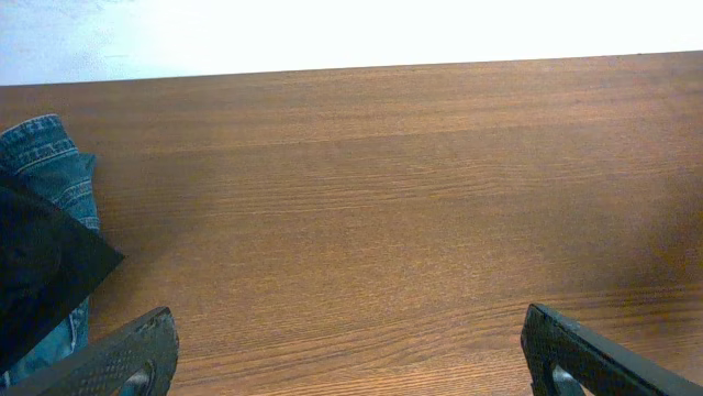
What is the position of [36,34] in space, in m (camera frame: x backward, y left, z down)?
(-0.447, 0.399, -0.207)

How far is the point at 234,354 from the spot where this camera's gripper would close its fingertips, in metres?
0.268

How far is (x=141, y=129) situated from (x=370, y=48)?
33.6 cm

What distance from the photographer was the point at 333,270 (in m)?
0.367

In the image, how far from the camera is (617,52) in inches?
23.53

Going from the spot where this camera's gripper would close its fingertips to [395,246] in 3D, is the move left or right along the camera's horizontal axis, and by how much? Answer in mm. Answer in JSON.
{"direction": "right", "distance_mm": 48}

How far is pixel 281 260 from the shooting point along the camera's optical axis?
37.0cm

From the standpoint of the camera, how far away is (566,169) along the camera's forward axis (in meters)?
0.456

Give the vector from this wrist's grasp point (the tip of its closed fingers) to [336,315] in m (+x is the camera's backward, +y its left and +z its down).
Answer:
(-0.246, 0.014, 0.077)

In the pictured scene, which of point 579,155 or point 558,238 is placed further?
point 579,155

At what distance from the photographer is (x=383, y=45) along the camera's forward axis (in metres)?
0.526

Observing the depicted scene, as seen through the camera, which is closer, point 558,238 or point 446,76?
point 558,238

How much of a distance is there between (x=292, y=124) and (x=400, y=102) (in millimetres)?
156

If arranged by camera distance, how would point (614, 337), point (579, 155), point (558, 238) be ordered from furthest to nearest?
point (579, 155)
point (558, 238)
point (614, 337)

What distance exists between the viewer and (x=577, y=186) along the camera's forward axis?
442mm

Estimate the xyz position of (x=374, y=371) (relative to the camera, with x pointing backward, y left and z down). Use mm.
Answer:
(-316, -19, 153)

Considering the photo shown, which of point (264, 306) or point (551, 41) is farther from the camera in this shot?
point (551, 41)

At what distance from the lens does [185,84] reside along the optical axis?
51.0cm

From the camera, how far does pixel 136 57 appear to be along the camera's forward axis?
489 millimetres

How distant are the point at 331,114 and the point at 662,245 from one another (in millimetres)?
427

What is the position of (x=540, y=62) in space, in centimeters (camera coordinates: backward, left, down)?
(-58.0, -30.9, -22.4)

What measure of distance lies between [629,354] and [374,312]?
292 mm

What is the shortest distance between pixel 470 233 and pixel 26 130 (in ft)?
1.532

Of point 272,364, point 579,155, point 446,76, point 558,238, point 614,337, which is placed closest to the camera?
point 272,364

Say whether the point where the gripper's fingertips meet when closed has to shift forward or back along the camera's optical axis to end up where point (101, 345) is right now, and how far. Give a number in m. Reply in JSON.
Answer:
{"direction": "back", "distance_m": 0.024}

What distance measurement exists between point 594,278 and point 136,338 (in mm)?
429

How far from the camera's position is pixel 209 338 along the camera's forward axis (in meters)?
0.325
